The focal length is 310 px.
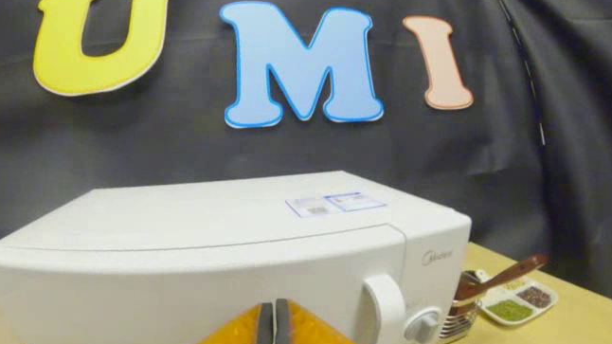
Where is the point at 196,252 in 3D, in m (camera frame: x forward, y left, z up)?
(0.187, 0.072, -0.062)

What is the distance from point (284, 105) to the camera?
2.014 feet

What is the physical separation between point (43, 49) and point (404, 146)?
0.860 meters

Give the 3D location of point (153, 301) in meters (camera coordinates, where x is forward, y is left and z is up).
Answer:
(0.161, 0.095, -0.097)

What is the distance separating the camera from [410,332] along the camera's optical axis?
0.247 meters

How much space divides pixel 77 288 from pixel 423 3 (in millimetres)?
1028

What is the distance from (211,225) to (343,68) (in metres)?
0.537

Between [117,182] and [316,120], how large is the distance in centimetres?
43.6

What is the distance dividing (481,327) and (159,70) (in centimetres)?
79.6

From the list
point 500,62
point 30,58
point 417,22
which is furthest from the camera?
point 500,62

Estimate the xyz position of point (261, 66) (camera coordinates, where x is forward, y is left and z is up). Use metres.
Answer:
(0.582, 0.088, 0.245)

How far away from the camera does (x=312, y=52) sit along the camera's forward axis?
618 mm

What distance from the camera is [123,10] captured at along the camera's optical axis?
18.47 inches

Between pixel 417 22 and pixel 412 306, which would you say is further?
pixel 417 22

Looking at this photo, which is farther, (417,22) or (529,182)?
(529,182)

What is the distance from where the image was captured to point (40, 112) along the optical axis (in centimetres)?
41.2

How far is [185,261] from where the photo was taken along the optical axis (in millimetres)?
173

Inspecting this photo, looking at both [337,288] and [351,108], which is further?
[351,108]

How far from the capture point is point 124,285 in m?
0.154

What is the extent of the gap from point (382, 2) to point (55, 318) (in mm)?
935

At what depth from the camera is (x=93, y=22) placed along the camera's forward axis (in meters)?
0.446

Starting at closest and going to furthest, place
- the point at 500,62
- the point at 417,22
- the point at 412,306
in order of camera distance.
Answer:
the point at 412,306 < the point at 417,22 < the point at 500,62

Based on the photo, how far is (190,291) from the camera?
16.8cm
